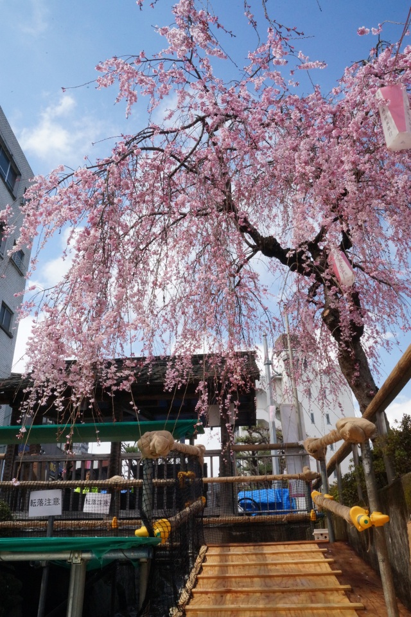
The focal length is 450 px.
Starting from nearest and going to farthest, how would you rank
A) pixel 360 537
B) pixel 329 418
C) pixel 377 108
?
pixel 360 537 → pixel 377 108 → pixel 329 418

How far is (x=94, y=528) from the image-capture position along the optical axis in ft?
22.6

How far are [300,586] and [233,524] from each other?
422 centimetres

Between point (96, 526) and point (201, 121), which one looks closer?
point (201, 121)

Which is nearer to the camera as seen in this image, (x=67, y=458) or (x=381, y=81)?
(x=381, y=81)

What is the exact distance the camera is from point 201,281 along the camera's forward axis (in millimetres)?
6207

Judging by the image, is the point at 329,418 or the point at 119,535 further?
the point at 329,418

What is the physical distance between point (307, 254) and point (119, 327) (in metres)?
2.94

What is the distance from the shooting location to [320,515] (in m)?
6.13

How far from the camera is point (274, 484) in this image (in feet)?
34.6

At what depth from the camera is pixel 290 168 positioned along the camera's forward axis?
5859 mm

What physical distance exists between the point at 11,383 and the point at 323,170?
25.3 ft

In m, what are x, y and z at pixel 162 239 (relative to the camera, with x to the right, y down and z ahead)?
(-0.55, -0.88, 5.80)

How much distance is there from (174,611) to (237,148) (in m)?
5.04

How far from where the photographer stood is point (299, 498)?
26.8 feet

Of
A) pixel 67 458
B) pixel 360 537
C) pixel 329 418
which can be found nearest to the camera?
pixel 360 537

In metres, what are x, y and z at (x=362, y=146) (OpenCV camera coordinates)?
(2.06, -2.13, 5.96)

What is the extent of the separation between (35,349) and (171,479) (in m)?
2.18

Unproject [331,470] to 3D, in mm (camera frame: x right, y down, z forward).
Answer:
(1519, 1954, 5500)

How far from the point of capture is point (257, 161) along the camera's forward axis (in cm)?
604

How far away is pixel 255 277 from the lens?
6.52m

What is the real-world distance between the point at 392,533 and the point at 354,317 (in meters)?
3.54

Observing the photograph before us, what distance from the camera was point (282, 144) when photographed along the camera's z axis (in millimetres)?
5777
